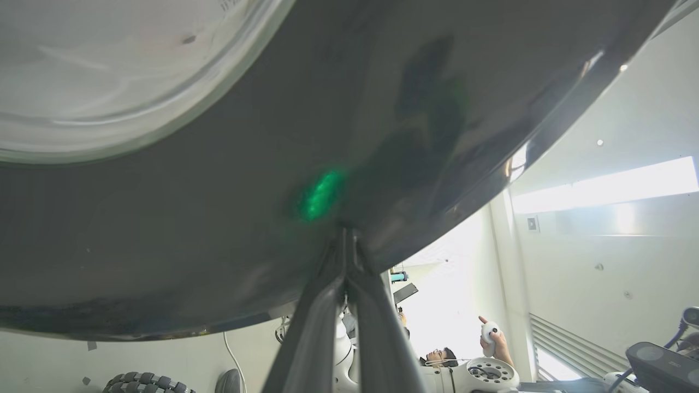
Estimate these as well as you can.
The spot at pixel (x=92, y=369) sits 50.4 centimetres from the camera.
